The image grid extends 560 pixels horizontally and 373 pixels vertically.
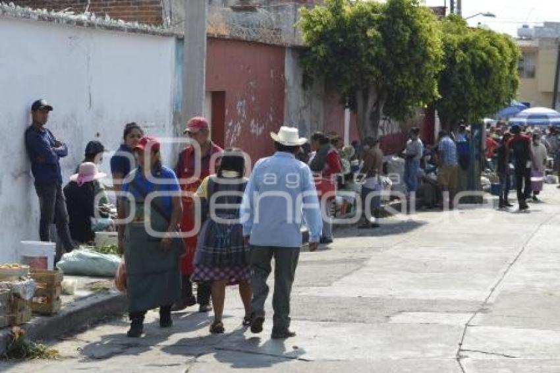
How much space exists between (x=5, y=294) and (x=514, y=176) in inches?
750

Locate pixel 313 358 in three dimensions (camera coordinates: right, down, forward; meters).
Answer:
(0.27, 1.38, 8.77)

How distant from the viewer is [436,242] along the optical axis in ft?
57.5

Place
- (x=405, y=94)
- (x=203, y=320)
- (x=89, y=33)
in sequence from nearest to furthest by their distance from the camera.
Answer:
(x=203, y=320), (x=89, y=33), (x=405, y=94)

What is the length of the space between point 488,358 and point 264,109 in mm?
12707

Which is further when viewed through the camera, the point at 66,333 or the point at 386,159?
the point at 386,159

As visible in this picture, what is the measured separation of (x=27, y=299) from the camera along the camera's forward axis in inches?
367

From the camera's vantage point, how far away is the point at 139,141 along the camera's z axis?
393 inches

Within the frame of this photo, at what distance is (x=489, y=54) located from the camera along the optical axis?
93.0ft

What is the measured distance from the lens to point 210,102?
1895 cm

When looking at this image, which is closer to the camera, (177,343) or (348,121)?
(177,343)

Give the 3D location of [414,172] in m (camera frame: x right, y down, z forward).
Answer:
(3.01, -0.32, 24.48)

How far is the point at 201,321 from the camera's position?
34.9 feet

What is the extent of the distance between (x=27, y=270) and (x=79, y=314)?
0.81 m

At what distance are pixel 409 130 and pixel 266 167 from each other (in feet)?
69.9

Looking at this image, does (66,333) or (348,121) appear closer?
(66,333)

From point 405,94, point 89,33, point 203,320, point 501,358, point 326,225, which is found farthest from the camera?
point 405,94

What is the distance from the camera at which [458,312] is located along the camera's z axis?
1072 centimetres

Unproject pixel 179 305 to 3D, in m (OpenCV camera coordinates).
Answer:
(-1.03, 1.22, 11.23)

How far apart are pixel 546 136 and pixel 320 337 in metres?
31.4

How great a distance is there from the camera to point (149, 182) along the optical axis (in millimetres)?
9828

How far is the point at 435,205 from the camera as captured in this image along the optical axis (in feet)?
82.3

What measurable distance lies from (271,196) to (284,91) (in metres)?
12.3
